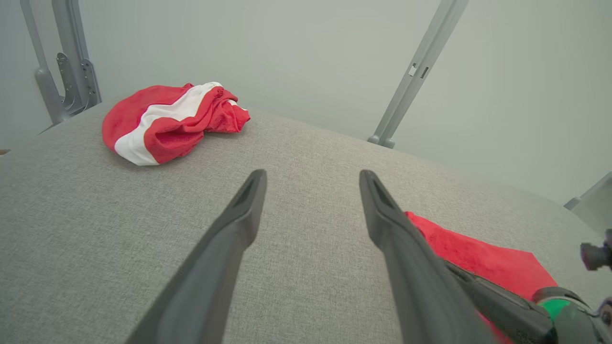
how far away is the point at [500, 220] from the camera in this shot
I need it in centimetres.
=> 38.0
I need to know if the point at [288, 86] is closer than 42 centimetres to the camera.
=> Nope.
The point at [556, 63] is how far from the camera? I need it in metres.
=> 0.573
